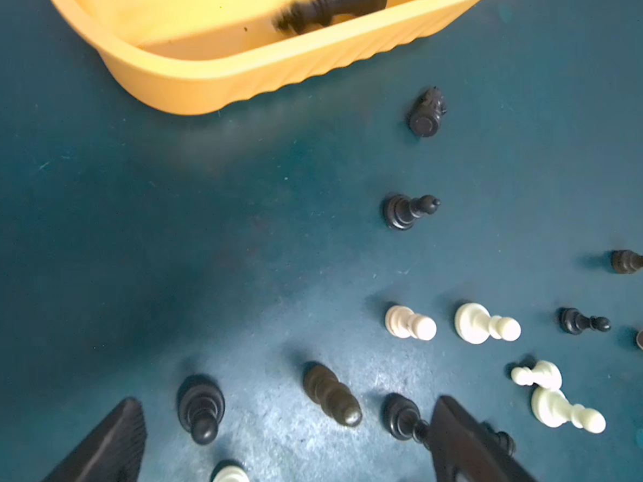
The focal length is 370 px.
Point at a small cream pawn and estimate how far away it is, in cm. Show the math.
Pixel: (407, 324)
Edges: (385, 316), (435, 333)
Size in pixels = √((435 - 385)² + (333 - 316)²) = 53 px
Actual size ≈ 2.6 cm
Depth = focal length · actual size / size in pixels = 370 · 2.6 / 53 = 18.2 cm
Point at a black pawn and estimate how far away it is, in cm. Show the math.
Pixel: (201, 399)
Edges: (178, 410), (224, 410)
Size in pixels = 224 - 178 = 46 px
Actual size ≈ 2.0 cm
Depth = focal length · actual size / size in pixels = 370 · 2.0 / 46 = 16.1 cm
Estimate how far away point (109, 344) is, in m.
0.162
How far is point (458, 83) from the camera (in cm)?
23.4
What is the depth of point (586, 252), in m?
0.243
